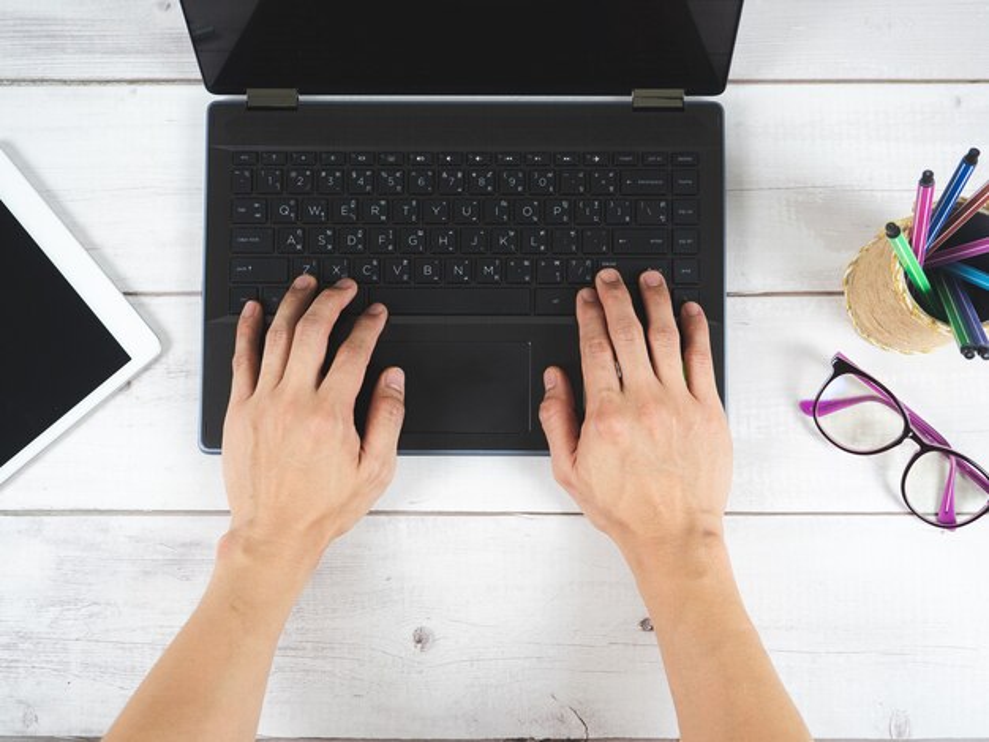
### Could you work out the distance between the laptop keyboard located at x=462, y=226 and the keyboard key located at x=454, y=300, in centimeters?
4.6

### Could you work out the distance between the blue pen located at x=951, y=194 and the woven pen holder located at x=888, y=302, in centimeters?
7.0

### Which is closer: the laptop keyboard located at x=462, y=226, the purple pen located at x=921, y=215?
purple pen

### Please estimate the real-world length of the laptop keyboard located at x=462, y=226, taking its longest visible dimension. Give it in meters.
0.290

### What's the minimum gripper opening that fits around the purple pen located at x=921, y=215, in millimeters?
9

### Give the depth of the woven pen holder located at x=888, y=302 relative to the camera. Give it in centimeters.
65.3

